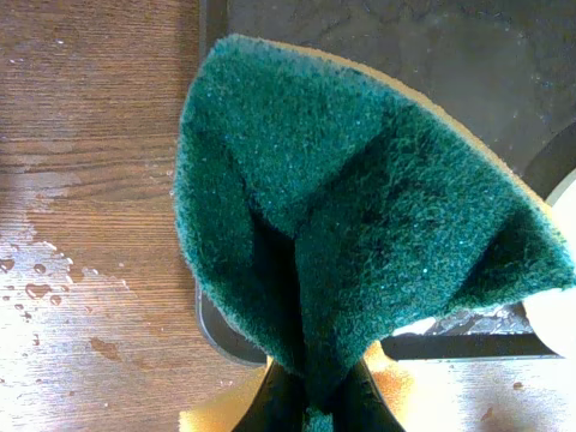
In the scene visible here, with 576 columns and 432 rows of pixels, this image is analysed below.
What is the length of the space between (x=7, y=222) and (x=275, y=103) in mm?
238

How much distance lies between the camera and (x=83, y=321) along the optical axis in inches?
10.46

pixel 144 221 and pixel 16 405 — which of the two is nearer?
pixel 144 221

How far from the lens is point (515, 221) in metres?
0.06

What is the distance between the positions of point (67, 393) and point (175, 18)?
0.26m

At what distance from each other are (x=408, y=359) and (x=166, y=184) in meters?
0.22

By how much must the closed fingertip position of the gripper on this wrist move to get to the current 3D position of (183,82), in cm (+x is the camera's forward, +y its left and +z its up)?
(12.9, 6.6, 10.9)

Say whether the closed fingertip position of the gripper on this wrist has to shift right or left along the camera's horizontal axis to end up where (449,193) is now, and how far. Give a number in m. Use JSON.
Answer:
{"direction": "right", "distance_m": 0.019}

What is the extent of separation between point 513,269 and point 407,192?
0.074 ft

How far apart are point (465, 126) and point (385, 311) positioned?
0.21 metres

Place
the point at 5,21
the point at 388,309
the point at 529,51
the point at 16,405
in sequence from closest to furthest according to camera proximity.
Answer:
the point at 388,309 → the point at 5,21 → the point at 529,51 → the point at 16,405

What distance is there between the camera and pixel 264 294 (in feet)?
0.25

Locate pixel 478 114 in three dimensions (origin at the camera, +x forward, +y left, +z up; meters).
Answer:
(0.241, -0.123, 0.066)

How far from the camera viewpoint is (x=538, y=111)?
244 millimetres

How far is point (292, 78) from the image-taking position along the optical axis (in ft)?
0.21

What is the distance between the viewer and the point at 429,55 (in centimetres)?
22.7

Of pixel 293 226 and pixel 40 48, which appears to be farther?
pixel 40 48

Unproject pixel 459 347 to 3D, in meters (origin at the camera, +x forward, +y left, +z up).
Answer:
(0.299, -0.137, -0.105)

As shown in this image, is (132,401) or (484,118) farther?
(132,401)

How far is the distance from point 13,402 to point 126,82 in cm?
23.2

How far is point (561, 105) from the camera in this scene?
0.799ft

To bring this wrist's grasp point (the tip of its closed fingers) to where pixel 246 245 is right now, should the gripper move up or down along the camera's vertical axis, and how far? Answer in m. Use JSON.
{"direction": "up", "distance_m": 0.028}

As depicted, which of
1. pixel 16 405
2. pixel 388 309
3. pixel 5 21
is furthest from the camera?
pixel 16 405

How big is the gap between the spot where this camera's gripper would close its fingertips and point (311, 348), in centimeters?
2.4

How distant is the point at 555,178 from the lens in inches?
10.28

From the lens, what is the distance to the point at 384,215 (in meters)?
0.07

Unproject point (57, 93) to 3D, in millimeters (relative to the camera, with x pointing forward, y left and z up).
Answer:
(220, 124, 66)
